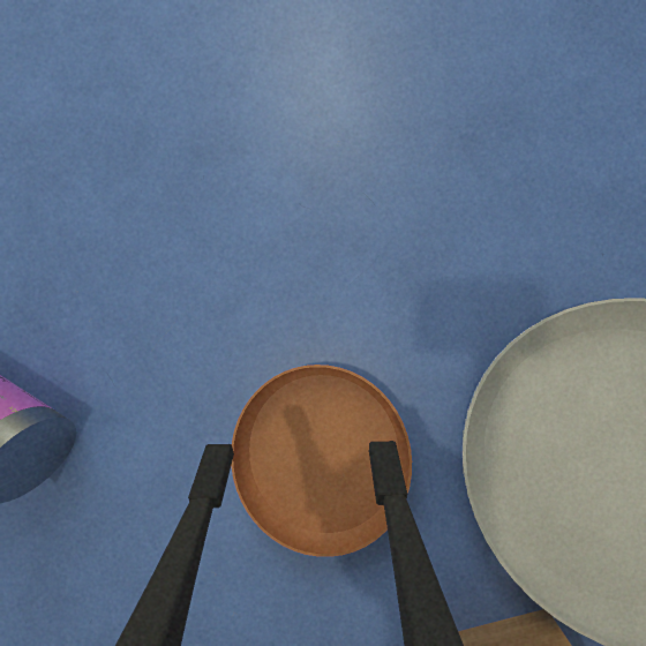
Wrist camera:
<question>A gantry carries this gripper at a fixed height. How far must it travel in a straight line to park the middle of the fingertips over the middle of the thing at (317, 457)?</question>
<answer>0.7 inches</answer>
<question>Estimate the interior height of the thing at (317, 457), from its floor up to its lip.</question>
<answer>0.5 inches</answer>
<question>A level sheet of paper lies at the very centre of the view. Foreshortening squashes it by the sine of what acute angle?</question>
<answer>78 deg</answer>
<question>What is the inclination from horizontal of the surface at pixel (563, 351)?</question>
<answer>0 deg</answer>
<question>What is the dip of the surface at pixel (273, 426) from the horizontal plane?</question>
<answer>0 deg</answer>
